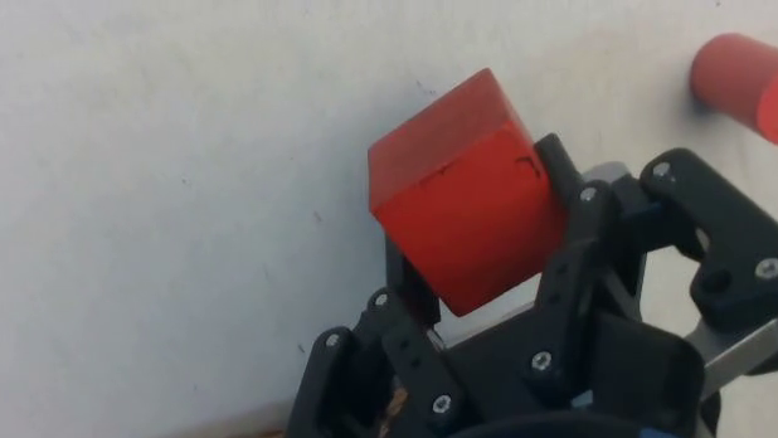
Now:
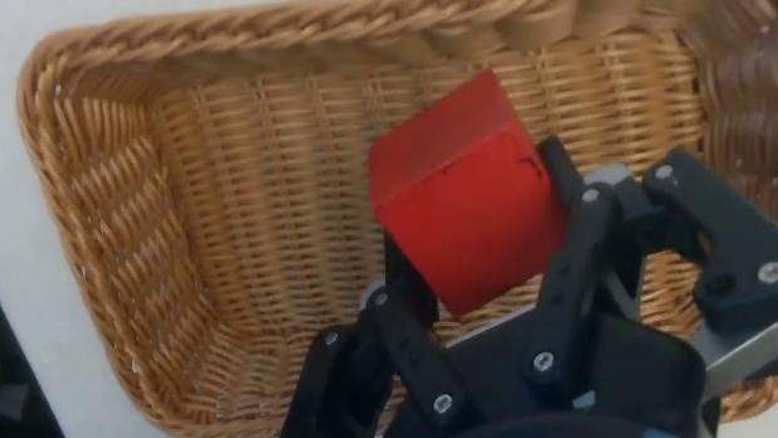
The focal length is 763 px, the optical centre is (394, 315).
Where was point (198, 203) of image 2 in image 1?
out of view
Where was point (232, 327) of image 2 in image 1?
out of view
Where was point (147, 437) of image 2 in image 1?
out of view
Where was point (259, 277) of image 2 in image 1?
out of view
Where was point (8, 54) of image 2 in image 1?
out of view
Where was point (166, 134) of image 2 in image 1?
out of view
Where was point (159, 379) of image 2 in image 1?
out of view
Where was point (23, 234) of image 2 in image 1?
out of view
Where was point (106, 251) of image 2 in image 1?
out of view
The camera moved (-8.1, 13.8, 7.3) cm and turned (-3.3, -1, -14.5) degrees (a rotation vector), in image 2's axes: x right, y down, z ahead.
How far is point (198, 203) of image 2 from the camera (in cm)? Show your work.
Same point in image 1: out of view, so can't triangulate
Depth ≈ 36.6 cm
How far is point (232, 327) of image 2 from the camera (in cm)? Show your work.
Same point in image 1: out of view, so can't triangulate
Depth ≈ 39.9 cm
